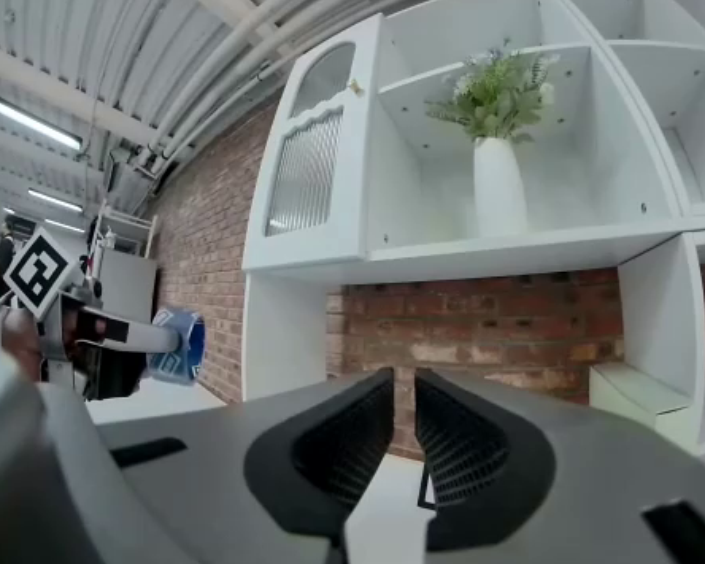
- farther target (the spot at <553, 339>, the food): not visible
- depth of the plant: 28.5 cm
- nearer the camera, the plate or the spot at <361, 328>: plate not found
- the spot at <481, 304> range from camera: 51.7 cm
